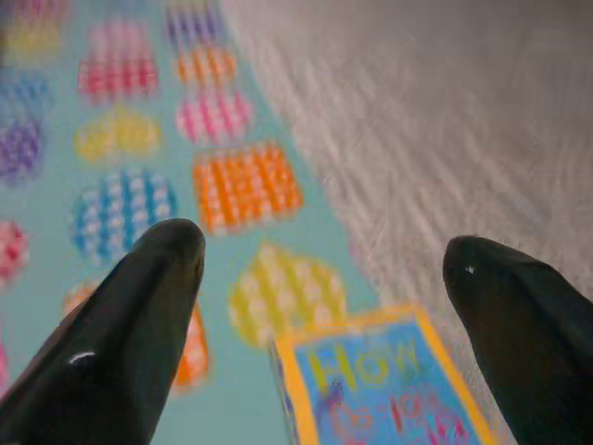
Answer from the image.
Give me the depth of the surface at [335, 140]. In centimetres, please. 55.5 centimeters
Based on this photo, what's the distance between the surface at [335, 140] and the book at [389, 388]? In centimetres, please. 35.0 centimeters
Using depth, how far is the surface at [235, 282] from the surface at [37, 242]? In centimetres, please. 23.1 centimeters
Check if the surface at [461, 141] is closer to camera than the surface at [283, 411]. no
the depth at the book at [389, 388]? In centimetres, please. 32.6 centimeters
Distance from the surface at [283, 411] to the surface at [9, 269]? In centimetres, please. 32.3 centimeters
What's the distance from my viewpoint to the surface at [235, 282]? In centimetres, please. 39.5 centimeters
